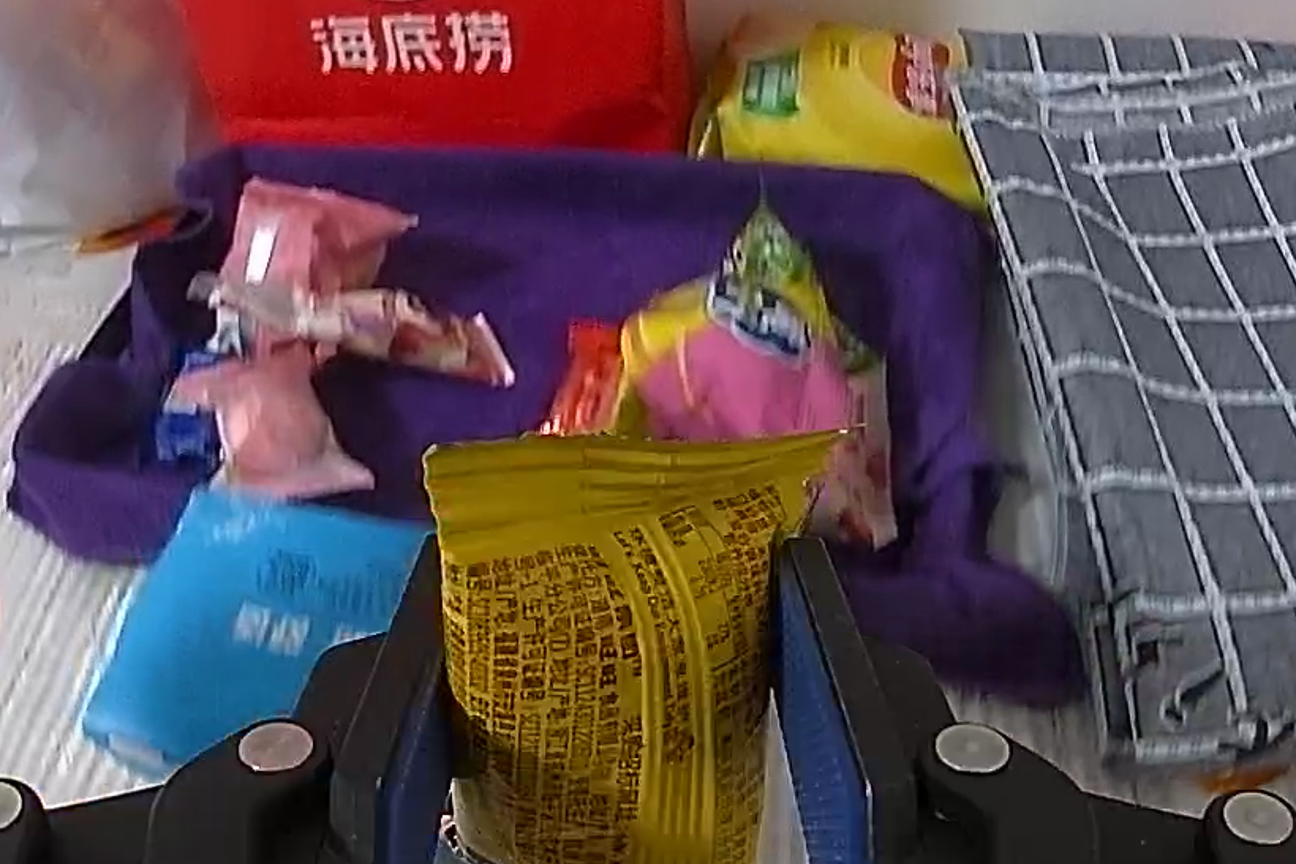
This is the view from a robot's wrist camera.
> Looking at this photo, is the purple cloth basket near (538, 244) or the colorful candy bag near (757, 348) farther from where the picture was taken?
The purple cloth basket.
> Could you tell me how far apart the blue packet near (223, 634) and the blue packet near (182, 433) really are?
They're about 5.2 inches apart.
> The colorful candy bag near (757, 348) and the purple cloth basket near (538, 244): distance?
About 7.4 inches, straight-line.
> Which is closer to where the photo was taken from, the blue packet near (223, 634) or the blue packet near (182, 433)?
Looks like the blue packet near (223, 634).
